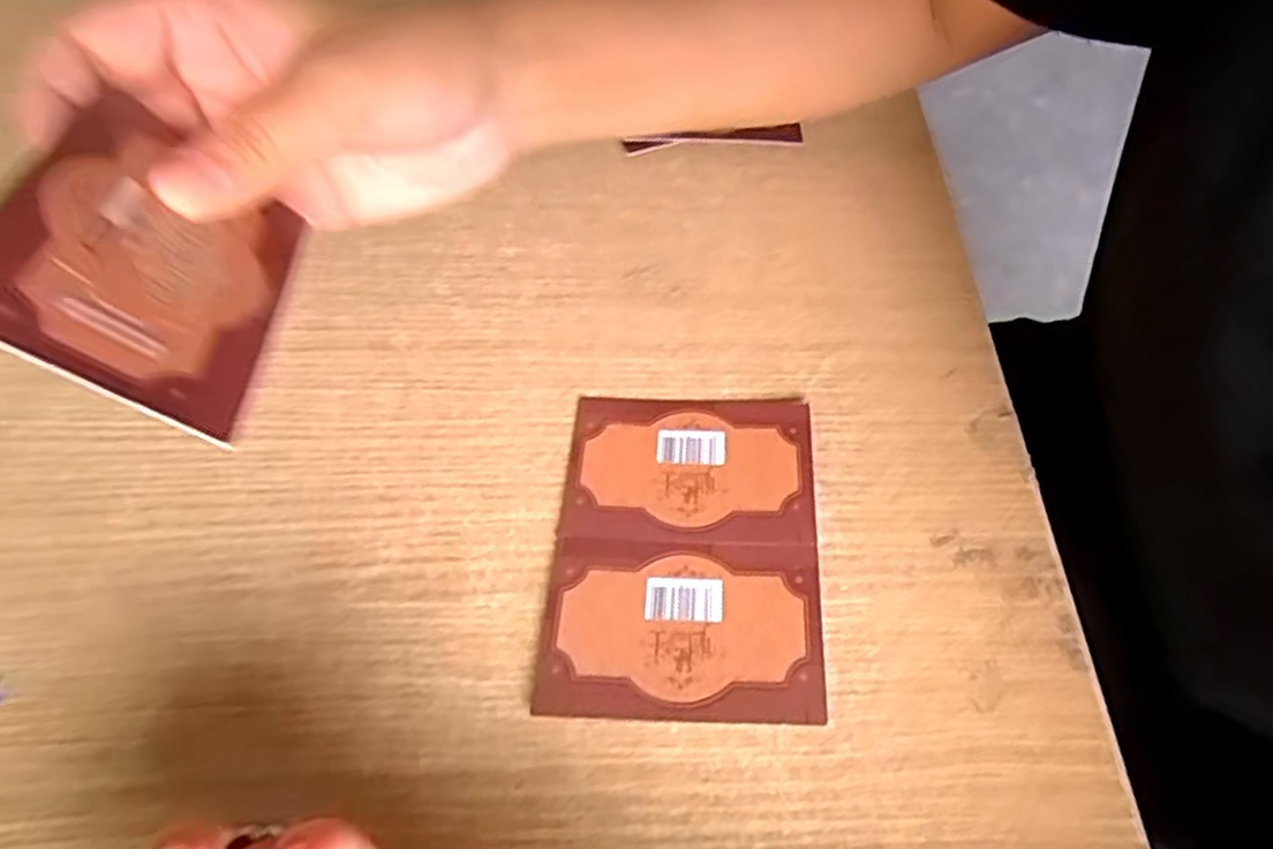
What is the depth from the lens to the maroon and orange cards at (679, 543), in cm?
26.6
